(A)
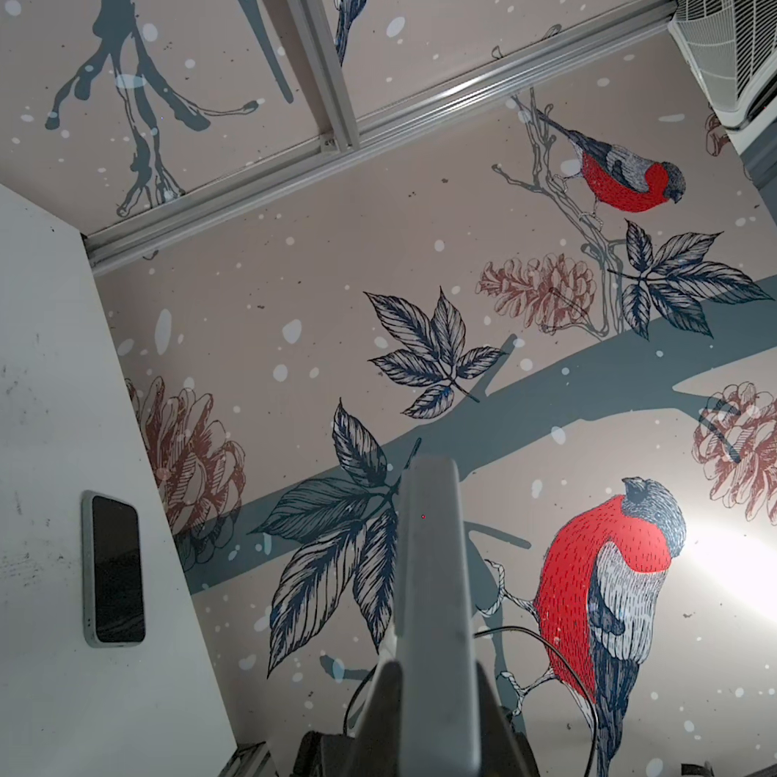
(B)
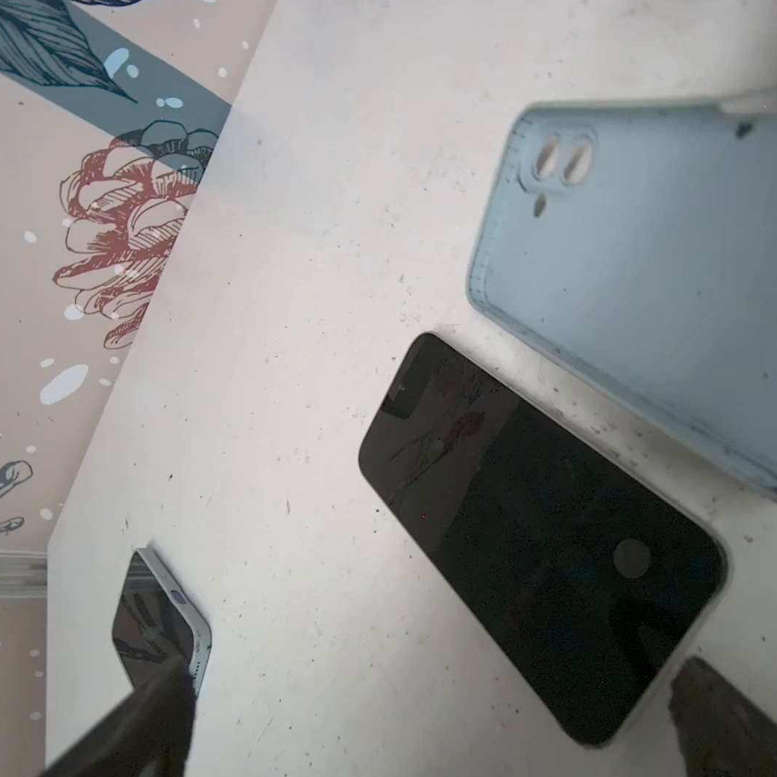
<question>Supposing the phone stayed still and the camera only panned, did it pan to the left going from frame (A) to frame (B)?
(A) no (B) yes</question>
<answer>B</answer>
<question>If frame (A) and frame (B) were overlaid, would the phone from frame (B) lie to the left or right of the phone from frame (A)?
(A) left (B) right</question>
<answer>B</answer>
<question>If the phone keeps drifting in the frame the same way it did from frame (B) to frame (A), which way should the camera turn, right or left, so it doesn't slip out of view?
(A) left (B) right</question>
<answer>A</answer>
